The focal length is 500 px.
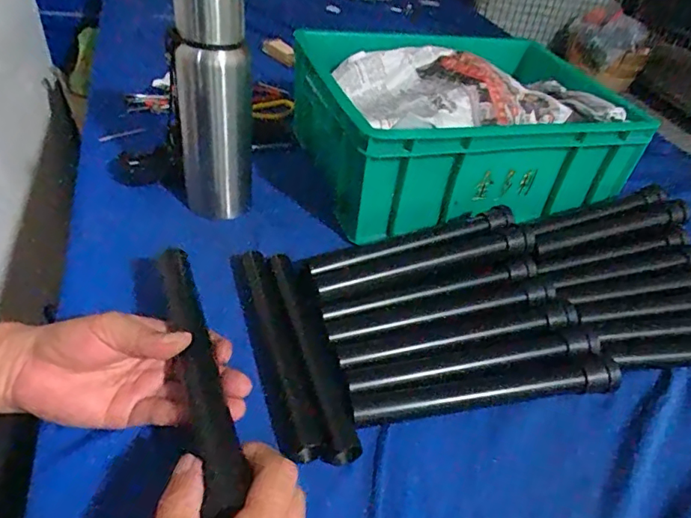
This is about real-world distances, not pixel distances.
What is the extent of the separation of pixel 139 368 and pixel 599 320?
427 millimetres

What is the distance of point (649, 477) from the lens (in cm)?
38.1

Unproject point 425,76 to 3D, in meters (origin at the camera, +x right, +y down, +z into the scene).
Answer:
(0.109, -0.247, 0.666)

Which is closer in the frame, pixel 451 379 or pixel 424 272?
pixel 451 379

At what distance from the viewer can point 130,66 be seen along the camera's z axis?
1526 millimetres

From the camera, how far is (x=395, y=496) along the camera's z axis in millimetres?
357

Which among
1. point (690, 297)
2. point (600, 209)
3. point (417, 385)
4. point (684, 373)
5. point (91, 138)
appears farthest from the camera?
point (91, 138)

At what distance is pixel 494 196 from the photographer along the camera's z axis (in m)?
0.60

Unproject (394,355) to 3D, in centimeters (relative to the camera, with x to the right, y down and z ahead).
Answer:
(4.4, 8.5, 43.7)

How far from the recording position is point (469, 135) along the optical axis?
50.7 cm

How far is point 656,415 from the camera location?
421 mm

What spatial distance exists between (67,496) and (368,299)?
0.27m

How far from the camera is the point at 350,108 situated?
0.51 metres

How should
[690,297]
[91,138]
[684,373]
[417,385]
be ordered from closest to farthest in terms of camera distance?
[417,385] < [684,373] < [690,297] < [91,138]

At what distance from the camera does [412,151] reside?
0.50m

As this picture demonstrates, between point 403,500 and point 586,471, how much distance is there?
154 mm

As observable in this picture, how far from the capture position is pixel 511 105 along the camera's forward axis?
593 millimetres

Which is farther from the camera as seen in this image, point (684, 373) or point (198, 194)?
point (198, 194)

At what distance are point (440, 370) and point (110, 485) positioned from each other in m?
0.26

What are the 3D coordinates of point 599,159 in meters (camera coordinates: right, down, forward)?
(0.326, -0.127, 0.612)

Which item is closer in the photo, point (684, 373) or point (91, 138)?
point (684, 373)

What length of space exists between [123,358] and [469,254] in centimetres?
33.2

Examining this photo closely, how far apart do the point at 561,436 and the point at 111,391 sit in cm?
35.0
